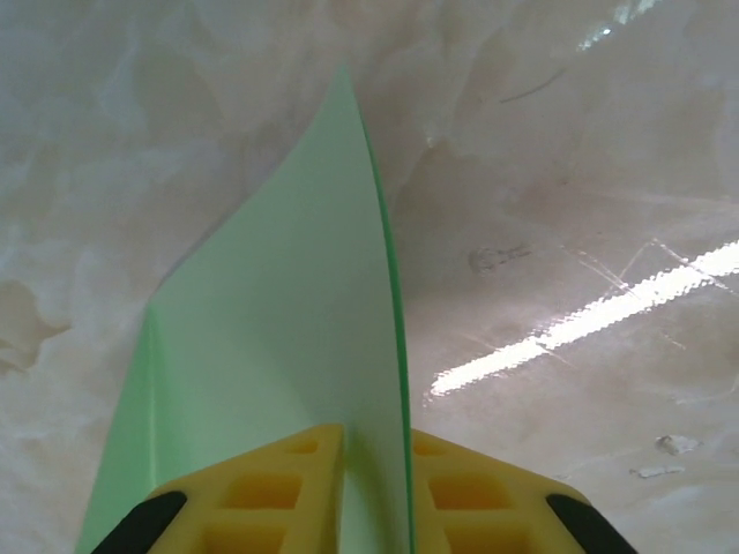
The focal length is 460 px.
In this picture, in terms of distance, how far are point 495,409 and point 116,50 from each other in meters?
0.138

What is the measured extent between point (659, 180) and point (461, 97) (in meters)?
0.047

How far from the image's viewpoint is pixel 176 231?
0.129 meters

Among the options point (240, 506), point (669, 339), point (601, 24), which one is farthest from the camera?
point (669, 339)

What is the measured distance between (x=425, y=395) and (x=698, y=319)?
0.070 metres

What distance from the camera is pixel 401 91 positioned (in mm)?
102

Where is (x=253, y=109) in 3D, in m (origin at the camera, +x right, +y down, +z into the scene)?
(-0.027, -0.042, 0.111)

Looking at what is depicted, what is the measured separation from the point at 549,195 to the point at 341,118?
51 mm

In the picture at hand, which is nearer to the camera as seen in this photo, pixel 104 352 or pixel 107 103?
pixel 107 103

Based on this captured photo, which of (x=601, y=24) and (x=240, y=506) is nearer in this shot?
(x=240, y=506)

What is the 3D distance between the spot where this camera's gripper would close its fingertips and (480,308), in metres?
0.047

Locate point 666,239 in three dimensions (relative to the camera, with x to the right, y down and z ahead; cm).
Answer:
(6.9, -0.9, 10.1)

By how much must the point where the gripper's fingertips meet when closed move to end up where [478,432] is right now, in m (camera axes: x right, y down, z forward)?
(0.033, 0.010, 0.038)

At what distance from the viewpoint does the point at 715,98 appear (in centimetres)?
9.0

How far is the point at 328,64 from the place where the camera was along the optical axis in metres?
0.103

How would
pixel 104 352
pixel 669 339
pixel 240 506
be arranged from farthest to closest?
pixel 104 352 > pixel 669 339 > pixel 240 506

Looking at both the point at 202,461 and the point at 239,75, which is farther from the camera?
the point at 202,461

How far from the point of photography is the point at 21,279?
150mm

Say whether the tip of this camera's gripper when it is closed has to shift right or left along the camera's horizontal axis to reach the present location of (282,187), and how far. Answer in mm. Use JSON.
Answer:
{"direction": "left", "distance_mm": 21}

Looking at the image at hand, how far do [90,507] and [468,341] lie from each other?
17.9cm

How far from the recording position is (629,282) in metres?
0.107

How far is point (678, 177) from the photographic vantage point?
9.6 cm

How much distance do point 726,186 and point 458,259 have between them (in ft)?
0.190

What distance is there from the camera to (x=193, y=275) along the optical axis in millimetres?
134

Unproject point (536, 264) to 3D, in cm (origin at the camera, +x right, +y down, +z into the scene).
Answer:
(4.2, -0.4, 11.0)

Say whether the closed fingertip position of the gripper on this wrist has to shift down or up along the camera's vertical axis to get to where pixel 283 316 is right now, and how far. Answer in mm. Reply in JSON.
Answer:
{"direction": "up", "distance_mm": 24}

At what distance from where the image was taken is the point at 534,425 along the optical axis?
0.127 meters
